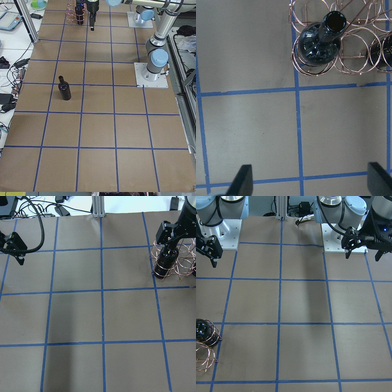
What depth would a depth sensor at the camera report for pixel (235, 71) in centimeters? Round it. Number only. 47
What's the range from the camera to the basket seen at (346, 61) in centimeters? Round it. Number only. 48
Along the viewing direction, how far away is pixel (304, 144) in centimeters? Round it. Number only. 49
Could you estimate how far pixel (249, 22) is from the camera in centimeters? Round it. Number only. 46
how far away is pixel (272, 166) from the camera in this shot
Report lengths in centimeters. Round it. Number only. 50
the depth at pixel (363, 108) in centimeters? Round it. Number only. 49
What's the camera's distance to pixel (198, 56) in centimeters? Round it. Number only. 46
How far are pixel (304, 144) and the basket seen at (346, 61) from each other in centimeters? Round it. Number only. 24
